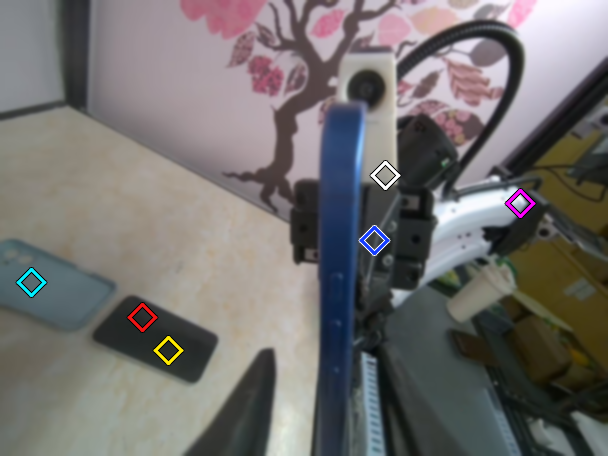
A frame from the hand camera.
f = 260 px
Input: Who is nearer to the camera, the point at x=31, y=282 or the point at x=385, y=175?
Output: Between the point at x=31, y=282 and the point at x=385, y=175, the one closer to the camera is the point at x=385, y=175.
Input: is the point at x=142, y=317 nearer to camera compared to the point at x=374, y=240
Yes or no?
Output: No
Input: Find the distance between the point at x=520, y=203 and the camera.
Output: The camera is separated from the point at x=520, y=203 by 13.3 in.
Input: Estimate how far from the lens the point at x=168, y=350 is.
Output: The point at x=168, y=350 appears at a camera distance of 14.9 in.
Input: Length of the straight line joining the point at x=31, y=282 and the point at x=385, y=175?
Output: The distance separating the point at x=31, y=282 and the point at x=385, y=175 is roughly 18.4 in.
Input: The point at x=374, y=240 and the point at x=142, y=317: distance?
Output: The point at x=142, y=317 lies at a distance from the point at x=374, y=240 of about 15.4 in.
